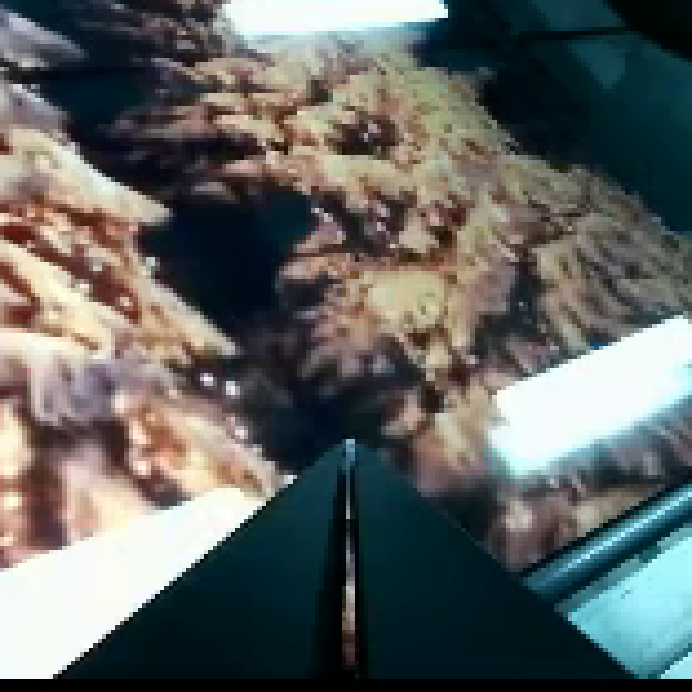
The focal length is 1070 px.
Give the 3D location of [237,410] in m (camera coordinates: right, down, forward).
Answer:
(-0.044, 0.026, 0.433)

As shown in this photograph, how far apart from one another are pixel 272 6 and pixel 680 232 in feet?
0.934

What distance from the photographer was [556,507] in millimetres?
482

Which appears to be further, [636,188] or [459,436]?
[636,188]

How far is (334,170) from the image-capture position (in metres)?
0.545

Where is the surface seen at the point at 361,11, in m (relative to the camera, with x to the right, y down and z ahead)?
(0.009, -0.204, 0.644)

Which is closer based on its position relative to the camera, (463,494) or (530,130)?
(463,494)

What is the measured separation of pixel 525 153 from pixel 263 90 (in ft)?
0.558

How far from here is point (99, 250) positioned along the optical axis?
0.449 metres

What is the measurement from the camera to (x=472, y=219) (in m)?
0.574

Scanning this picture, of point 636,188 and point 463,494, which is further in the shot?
point 636,188

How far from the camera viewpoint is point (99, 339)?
0.423m

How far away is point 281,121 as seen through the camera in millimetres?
549

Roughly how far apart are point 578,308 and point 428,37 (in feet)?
0.680

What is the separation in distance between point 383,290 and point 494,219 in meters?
0.105

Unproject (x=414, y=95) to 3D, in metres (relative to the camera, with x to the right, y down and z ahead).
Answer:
(0.040, -0.146, 0.616)

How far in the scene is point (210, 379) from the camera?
1.429 feet

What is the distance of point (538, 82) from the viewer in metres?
0.690

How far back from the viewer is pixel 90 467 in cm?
39.1

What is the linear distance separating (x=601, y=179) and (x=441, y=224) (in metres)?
0.149

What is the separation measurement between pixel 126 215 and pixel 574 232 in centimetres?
26.7
